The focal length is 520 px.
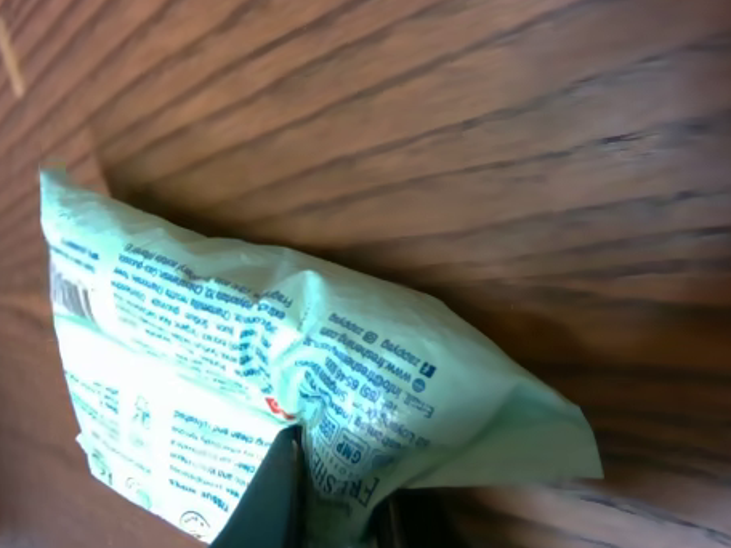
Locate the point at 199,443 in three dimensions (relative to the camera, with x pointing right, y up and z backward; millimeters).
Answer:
(-36, -36, -110)

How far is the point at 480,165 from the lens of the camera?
7.9cm

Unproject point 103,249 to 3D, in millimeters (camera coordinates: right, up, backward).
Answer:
(-55, 5, -107)

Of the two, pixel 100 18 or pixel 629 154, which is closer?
pixel 629 154

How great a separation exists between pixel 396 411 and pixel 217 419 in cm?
4.8

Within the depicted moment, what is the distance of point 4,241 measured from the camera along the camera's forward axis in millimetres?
182

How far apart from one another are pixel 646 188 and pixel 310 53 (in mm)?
57

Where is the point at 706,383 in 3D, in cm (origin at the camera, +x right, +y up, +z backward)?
(4.6, -1.5, -7.2)

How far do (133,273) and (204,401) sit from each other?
3.0 cm

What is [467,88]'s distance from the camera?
7.6 cm

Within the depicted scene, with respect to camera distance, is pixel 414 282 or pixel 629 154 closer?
pixel 629 154

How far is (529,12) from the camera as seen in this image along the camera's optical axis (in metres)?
0.068

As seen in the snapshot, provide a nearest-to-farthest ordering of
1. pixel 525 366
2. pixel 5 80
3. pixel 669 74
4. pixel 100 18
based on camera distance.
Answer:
1. pixel 669 74
2. pixel 525 366
3. pixel 100 18
4. pixel 5 80

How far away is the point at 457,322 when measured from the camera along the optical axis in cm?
8.1

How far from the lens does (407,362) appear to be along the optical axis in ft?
0.246

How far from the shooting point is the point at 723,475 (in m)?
0.075

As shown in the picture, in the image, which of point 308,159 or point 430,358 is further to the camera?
point 308,159

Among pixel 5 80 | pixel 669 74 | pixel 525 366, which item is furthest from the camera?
pixel 5 80

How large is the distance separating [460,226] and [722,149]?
35mm

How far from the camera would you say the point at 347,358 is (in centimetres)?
7.9

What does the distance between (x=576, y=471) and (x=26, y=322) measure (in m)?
0.202

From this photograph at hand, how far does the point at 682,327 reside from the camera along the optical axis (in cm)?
7.1
